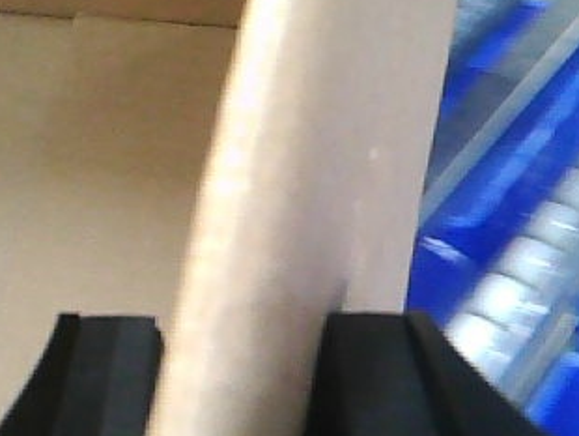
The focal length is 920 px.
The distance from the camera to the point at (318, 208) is 10cm.
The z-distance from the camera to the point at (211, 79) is 34cm.
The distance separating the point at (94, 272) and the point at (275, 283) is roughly 25cm.
